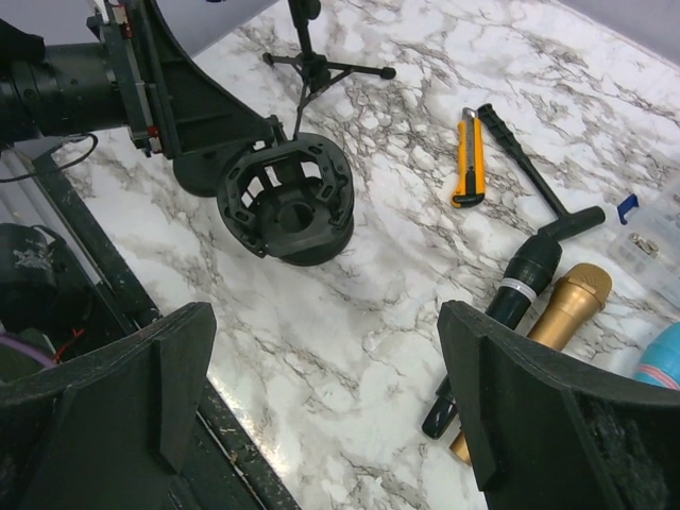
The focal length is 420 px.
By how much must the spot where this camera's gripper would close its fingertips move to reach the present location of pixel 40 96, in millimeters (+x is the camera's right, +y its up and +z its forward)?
(-181, 119, 106)

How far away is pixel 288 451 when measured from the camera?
416 millimetres

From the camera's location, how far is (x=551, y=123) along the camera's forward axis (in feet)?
1.754

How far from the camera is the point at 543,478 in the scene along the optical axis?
0.241 feet

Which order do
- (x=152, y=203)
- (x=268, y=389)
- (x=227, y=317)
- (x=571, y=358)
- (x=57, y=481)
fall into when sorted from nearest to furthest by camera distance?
(x=57, y=481)
(x=571, y=358)
(x=268, y=389)
(x=227, y=317)
(x=152, y=203)

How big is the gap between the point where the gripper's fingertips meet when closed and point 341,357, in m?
0.310

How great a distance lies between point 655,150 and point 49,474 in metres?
0.637

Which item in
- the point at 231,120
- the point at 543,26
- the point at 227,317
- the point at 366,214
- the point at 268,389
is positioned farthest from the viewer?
the point at 543,26

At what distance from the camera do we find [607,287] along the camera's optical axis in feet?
1.338

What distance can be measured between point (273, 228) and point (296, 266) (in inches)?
5.89

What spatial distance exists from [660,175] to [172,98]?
537mm

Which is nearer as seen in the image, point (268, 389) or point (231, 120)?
point (231, 120)

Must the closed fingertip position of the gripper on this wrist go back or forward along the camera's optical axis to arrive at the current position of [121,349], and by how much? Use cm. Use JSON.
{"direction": "back", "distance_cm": 5.1}

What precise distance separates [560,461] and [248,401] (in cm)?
41.2

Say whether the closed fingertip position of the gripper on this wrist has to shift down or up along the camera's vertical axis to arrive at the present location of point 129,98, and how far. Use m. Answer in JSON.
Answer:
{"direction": "up", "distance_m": 0.124}

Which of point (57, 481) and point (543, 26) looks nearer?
point (57, 481)

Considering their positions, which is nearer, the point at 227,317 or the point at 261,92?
the point at 227,317

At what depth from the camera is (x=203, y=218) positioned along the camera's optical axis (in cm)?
53.1

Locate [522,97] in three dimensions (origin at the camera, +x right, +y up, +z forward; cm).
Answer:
(24.1, 21.5, 55.6)

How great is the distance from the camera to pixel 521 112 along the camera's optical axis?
54.7 centimetres

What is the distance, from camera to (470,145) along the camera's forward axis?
0.517 metres

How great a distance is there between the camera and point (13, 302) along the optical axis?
1.219 feet

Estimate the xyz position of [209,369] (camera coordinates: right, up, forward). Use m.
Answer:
(-0.146, -0.123, 0.456)

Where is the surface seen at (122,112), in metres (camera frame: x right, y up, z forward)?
(-0.151, 0.100, 0.284)

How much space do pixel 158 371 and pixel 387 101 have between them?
0.542 metres

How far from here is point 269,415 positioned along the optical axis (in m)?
0.430
